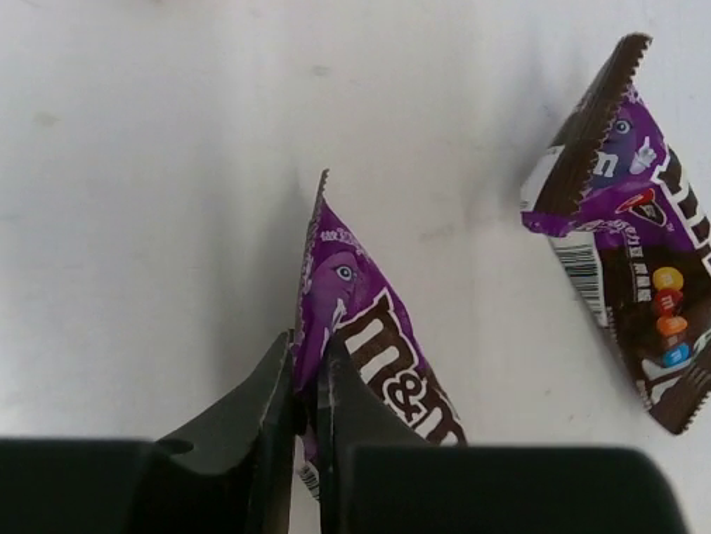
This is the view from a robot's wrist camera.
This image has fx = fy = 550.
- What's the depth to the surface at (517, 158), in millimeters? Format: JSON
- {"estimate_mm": 196}
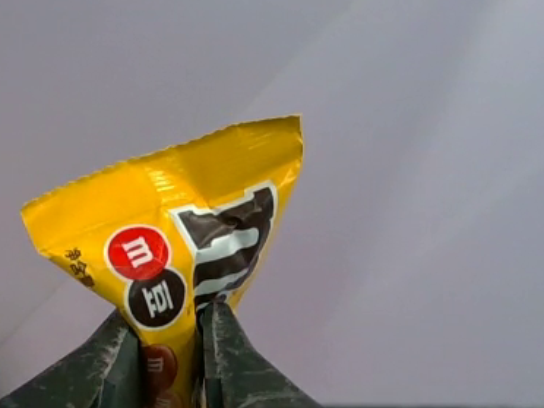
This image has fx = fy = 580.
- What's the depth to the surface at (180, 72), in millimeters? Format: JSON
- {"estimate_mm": 560}
